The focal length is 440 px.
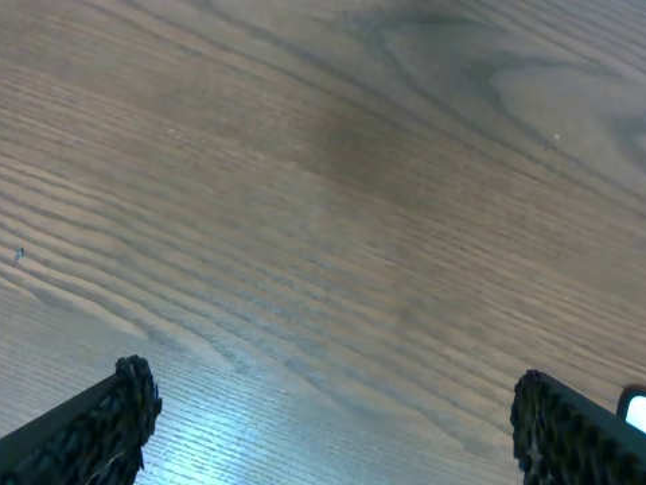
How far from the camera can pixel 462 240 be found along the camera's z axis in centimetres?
29.6

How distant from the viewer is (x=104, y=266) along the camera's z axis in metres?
0.291

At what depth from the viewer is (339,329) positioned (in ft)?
0.952

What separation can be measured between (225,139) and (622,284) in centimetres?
29.2

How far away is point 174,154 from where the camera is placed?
29.8cm

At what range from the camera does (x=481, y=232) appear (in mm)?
297

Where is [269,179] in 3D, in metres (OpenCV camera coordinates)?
(-0.036, -0.042, 0.298)

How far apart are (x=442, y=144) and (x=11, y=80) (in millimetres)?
298

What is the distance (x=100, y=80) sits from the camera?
30.2cm

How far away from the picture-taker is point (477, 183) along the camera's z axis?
0.984ft

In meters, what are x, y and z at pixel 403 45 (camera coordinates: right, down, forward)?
(0.057, -0.140, 0.307)

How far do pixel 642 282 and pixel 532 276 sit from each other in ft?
0.261

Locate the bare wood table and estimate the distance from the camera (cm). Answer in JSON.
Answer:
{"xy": [345, 160], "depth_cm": 30.0}

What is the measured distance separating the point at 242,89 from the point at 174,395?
209 mm

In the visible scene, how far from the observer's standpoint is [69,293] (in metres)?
0.289
